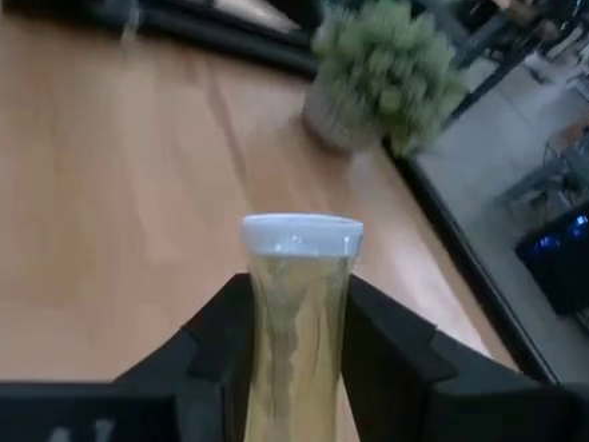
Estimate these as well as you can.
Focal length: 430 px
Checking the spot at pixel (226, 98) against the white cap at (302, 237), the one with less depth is the white cap at (302, 237).
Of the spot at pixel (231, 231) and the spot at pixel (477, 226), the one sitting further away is the spot at pixel (477, 226).
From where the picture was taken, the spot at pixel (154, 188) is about 302 millimetres away.
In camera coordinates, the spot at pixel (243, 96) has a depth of 450 millimetres.
